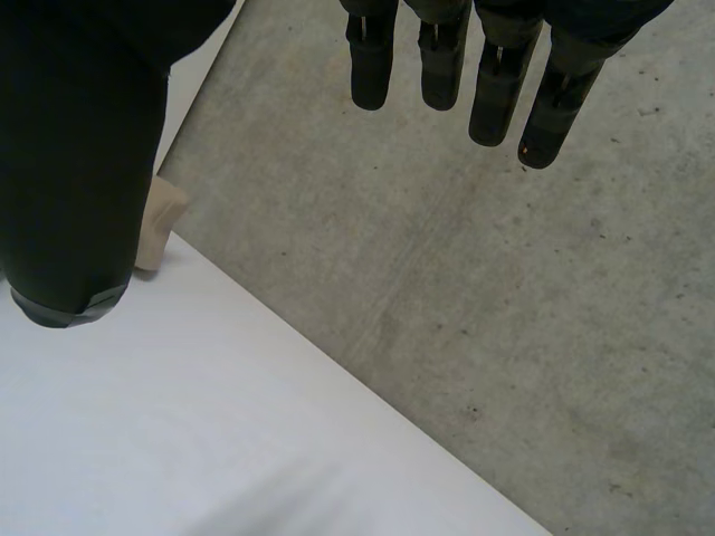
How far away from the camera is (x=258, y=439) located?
17.40 inches

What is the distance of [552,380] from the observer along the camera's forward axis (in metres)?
0.63

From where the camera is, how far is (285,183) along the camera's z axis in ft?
2.71

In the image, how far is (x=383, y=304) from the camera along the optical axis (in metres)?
0.73

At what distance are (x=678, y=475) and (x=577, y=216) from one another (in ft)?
1.19

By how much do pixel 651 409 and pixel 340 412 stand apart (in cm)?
41.5

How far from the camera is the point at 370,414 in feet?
2.10

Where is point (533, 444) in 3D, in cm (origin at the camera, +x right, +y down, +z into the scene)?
(26.0, 26.1, 63.2)

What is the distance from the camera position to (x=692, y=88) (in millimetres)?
586

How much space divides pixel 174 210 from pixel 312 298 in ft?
0.90

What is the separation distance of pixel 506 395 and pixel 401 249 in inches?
10.88

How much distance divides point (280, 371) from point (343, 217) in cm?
29.6

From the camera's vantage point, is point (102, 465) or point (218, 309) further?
point (218, 309)

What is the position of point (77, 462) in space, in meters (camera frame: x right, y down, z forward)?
(-0.195, 0.140, 0.307)

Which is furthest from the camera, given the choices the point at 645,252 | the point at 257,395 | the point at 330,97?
the point at 330,97

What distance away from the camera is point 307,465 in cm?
44.8

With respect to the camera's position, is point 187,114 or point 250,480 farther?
point 187,114

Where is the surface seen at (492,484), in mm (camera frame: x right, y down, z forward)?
(206, 327, 650)

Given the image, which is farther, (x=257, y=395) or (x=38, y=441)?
(x=257, y=395)

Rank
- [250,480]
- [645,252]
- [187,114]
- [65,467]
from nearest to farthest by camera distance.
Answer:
[65,467], [250,480], [645,252], [187,114]

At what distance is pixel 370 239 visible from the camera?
0.75 m

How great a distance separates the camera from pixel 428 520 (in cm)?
47.5

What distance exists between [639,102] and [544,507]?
1.929 ft
